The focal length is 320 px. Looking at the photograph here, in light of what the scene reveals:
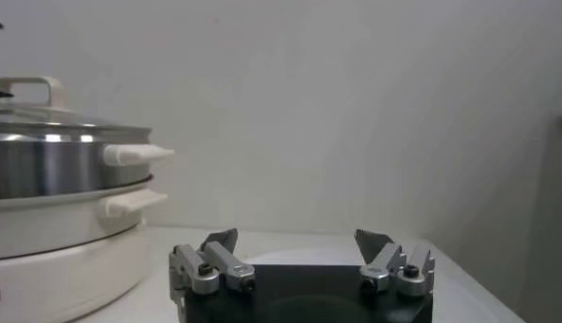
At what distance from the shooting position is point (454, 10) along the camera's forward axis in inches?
25.73

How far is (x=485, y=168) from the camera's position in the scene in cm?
68.5

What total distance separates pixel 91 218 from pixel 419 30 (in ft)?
2.25

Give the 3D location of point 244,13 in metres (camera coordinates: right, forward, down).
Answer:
(-0.080, 0.681, -0.320)

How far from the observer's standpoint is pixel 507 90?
2.178ft

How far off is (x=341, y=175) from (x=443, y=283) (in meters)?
0.31

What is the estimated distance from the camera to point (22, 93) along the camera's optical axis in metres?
0.75

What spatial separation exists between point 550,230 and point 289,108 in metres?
0.65

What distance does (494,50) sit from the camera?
2.155 feet

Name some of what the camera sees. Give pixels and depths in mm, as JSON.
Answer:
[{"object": "steel basket", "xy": [43, 162], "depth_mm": 312}]

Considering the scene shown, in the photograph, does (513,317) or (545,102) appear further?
(545,102)

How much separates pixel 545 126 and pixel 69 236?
87.8cm

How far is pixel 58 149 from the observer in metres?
0.32

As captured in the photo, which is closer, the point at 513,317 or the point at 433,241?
the point at 513,317

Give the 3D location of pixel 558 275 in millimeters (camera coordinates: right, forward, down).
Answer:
(632, 702, 258)

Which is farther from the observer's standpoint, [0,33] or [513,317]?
[0,33]

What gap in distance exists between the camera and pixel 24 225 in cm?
30.9

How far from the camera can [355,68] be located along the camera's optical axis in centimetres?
67.8
